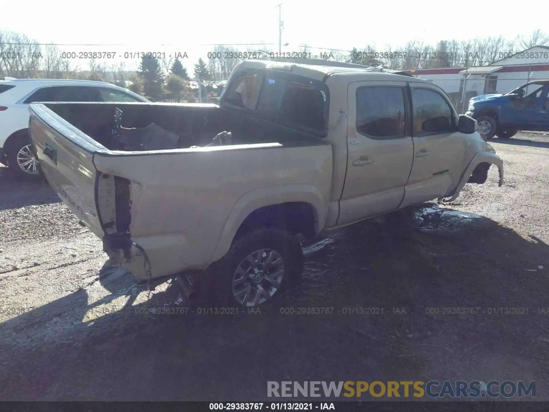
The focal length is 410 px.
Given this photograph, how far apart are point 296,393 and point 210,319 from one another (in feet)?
3.45

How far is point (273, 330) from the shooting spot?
11.1 ft

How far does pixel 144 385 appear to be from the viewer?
107 inches

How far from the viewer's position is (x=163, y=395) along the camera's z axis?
2.66 m

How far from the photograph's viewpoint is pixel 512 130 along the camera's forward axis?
47.5 feet

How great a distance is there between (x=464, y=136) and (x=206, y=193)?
3.97 metres

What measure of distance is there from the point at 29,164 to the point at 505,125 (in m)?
14.3

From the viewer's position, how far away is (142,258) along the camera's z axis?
274 cm

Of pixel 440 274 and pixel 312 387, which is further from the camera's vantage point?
pixel 440 274

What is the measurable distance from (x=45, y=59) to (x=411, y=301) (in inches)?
1536

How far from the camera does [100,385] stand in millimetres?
2707

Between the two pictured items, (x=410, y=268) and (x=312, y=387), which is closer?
(x=312, y=387)

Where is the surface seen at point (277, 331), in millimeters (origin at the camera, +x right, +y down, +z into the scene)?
(26, 1039, 3363)

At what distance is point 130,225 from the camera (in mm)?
2645

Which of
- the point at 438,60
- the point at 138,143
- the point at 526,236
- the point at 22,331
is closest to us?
the point at 22,331

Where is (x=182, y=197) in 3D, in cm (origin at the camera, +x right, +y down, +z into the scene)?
(-62, -6, 274)

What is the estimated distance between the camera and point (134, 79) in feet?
110

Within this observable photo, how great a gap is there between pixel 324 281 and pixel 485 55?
60109mm

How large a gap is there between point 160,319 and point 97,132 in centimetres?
215

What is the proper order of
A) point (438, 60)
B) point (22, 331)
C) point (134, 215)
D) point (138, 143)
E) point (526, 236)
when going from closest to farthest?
point (134, 215) < point (22, 331) < point (138, 143) < point (526, 236) < point (438, 60)

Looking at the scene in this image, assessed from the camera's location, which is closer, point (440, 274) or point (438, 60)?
point (440, 274)

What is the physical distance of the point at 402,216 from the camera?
6136 mm

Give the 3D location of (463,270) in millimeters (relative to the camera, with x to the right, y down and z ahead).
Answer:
(2101, 718, 4507)
